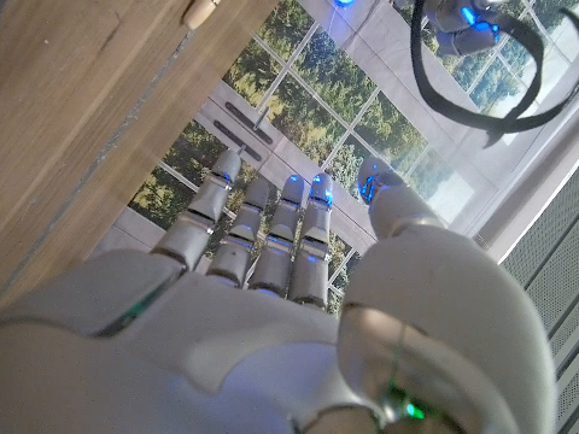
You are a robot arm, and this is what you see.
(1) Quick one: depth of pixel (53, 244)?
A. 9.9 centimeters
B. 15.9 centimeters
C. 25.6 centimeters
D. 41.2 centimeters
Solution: D. 41.2 centimeters
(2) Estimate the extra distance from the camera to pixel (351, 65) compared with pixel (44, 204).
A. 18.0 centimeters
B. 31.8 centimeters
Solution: B. 31.8 centimeters
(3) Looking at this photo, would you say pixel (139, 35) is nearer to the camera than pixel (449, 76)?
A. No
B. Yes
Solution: B. Yes
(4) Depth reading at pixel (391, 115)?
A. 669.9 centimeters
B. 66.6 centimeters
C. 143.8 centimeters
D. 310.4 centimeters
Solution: B. 66.6 centimeters
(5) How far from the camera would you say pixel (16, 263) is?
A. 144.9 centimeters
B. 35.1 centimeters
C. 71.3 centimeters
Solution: B. 35.1 centimeters
